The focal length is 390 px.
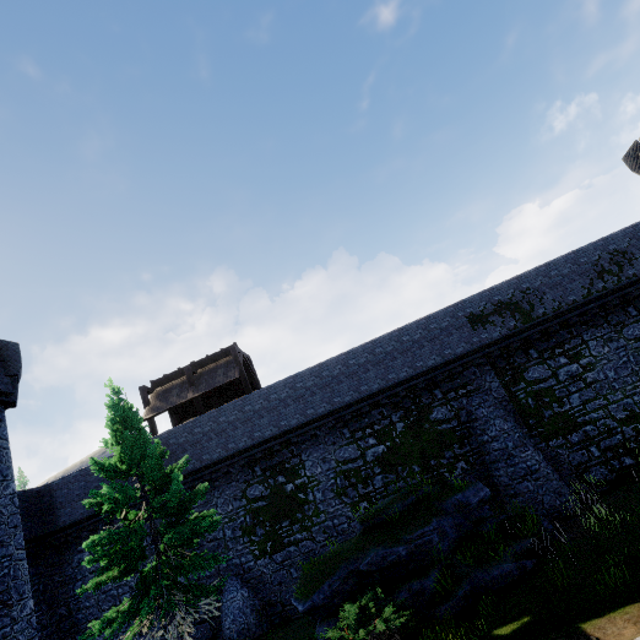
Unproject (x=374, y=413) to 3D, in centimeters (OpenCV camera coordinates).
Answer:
(273, 488, 1993)

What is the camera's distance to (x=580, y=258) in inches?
808

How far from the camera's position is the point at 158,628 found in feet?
59.1

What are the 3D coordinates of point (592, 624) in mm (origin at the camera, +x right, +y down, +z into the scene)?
(6076, 6857, 8744)

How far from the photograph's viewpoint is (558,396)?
1908 centimetres

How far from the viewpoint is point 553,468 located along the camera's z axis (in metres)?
17.3

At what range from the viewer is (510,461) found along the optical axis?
17.3 meters

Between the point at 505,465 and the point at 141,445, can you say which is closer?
the point at 141,445

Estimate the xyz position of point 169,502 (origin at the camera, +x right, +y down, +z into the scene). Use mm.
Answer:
(-4956, 6032, 12281)

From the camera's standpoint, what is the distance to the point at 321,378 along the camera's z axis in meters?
20.4

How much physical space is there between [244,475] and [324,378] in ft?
21.2

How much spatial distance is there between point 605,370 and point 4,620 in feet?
90.7

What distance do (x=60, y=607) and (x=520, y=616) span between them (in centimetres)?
2186

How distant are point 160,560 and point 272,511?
25.8ft

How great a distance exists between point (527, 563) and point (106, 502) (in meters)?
13.3

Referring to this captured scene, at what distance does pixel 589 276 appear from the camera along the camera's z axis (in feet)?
66.2

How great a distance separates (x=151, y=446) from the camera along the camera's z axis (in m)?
12.6

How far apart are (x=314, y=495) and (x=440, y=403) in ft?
25.5

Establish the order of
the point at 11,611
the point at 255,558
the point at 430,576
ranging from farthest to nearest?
1. the point at 255,558
2. the point at 11,611
3. the point at 430,576

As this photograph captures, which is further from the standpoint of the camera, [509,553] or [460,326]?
[460,326]

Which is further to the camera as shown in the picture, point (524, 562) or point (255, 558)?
point (255, 558)

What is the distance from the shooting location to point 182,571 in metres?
11.7

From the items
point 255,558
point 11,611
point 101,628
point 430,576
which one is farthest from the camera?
point 255,558
